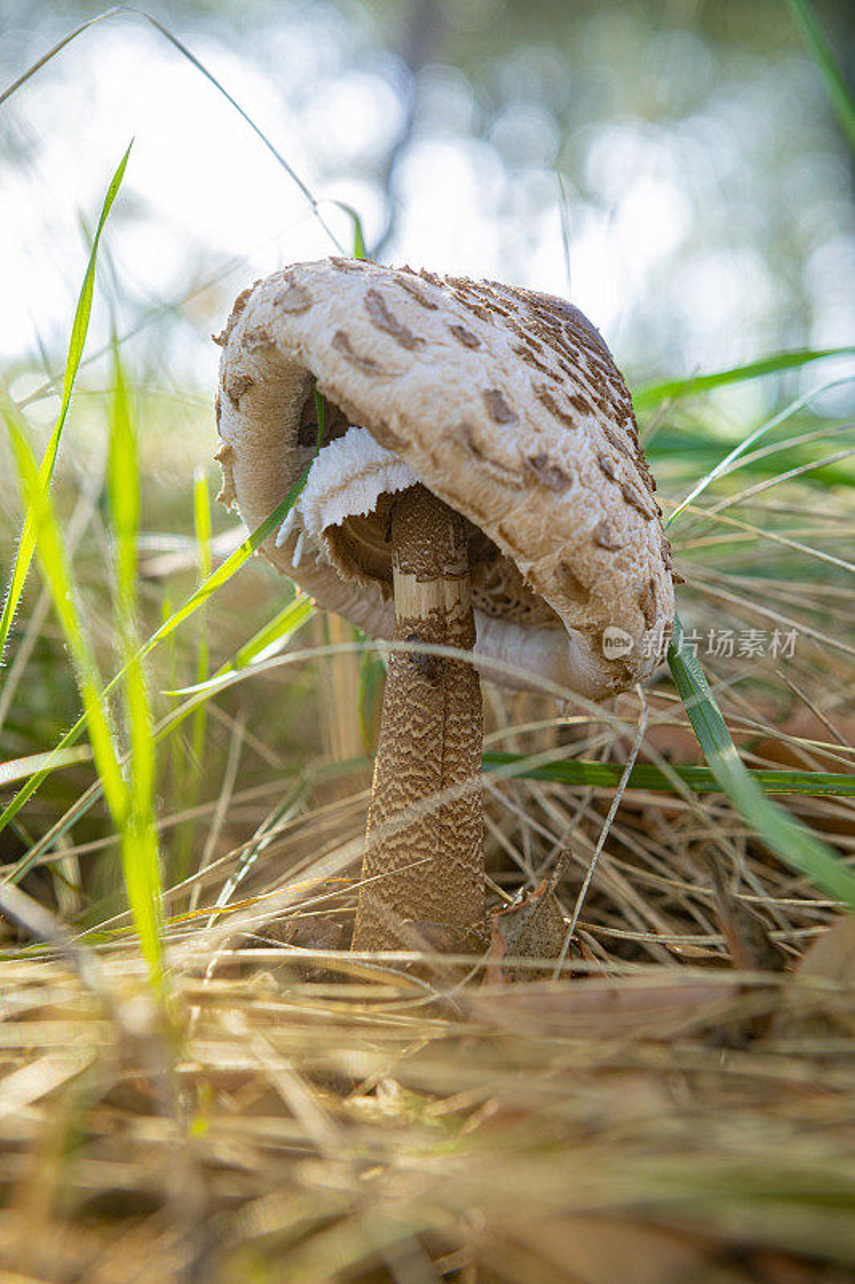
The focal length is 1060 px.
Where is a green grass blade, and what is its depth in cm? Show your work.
Location: (132, 689)
Edges: (117, 352), (156, 983)
Apparent size = √((156 - 117)² + (983 - 352)²) = 632 px
Physical size ≈ 11.6 cm
Distance from the camera = focal length × physical size / apparent size = 1060 × 11.6 / 632 = 19.5 cm
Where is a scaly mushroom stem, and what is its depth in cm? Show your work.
Location: (427, 748)
Edges: (417, 944), (433, 495)
Apparent size = √((433 - 417)² + (944 - 495)²) = 449 px
Physical size ≈ 11.3 cm
Distance from the camera = focal length × physical size / apparent size = 1060 × 11.3 / 449 = 26.7 cm
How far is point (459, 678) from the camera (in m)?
0.27
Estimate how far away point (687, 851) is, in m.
0.33
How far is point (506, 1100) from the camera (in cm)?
17.1
